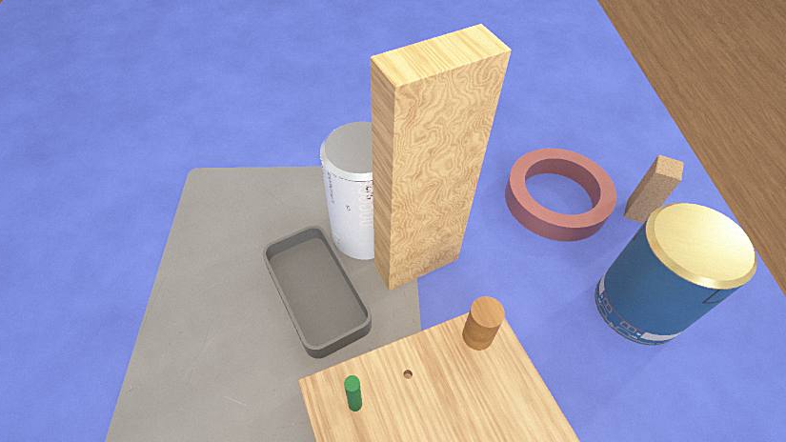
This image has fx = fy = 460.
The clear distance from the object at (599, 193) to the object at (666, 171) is 1.6 cm.
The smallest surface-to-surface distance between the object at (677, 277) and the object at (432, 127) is 12.6 cm.
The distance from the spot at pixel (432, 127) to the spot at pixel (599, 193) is 27.1 cm.
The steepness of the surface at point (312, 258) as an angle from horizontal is 0 degrees.
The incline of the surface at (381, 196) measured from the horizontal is 90 degrees.
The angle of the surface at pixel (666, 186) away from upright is 0 degrees.
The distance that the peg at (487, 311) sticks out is 4.4 cm.
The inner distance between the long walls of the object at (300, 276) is 5.6 cm.
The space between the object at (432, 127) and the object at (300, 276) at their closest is 2.8 cm.
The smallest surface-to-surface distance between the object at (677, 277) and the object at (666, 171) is 6.3 cm.
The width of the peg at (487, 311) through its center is 2.4 cm.
